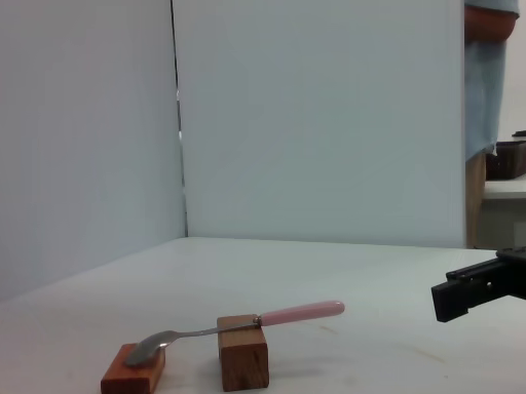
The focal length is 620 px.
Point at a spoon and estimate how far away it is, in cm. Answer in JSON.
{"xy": [147, 348], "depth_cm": 41.8}
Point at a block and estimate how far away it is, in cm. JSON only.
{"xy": [124, 384], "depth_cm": 39.1}
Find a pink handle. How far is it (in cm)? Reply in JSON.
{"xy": [328, 309], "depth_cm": 42.6}
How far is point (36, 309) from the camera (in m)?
0.613
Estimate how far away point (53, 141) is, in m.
0.699
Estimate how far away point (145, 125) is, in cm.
84.9
